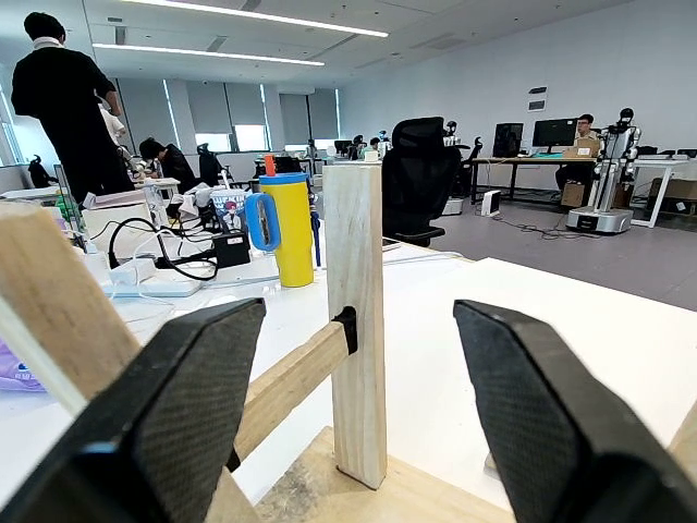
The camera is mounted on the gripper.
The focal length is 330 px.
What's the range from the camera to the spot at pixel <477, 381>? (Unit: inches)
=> about 3.3 in
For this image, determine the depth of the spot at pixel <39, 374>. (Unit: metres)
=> about 0.087 m
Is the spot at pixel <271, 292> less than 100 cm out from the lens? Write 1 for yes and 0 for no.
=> 1
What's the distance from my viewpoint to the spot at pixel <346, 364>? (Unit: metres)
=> about 0.228 m
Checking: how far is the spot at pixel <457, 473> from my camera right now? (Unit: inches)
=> about 10.5 in
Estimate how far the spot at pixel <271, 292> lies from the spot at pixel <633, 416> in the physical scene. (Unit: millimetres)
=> about 612 mm
